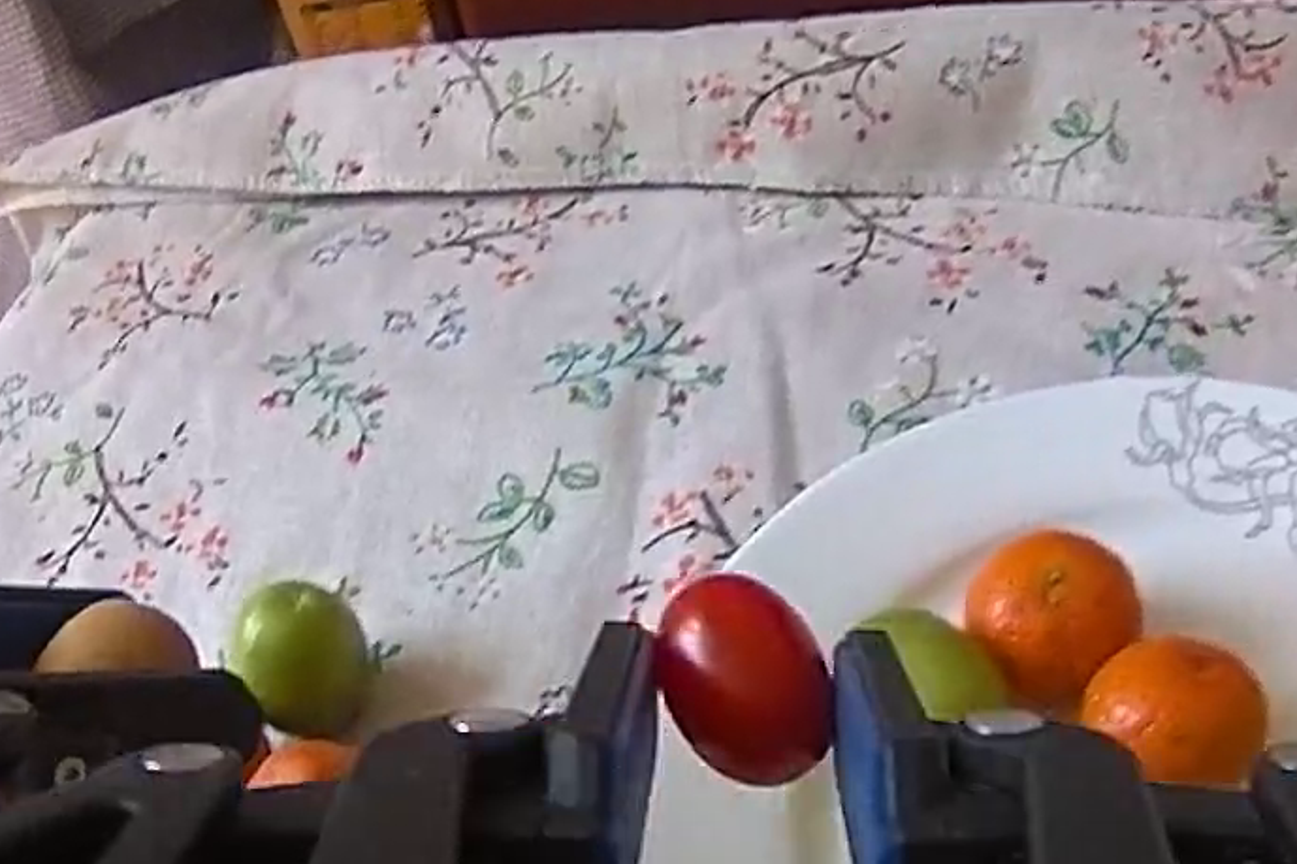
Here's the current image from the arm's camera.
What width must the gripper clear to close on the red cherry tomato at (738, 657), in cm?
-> 1.6 centimetres
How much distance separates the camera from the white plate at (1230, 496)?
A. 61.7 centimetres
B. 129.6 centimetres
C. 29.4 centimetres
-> C
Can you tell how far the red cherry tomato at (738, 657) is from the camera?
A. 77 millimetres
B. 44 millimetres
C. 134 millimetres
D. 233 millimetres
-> C
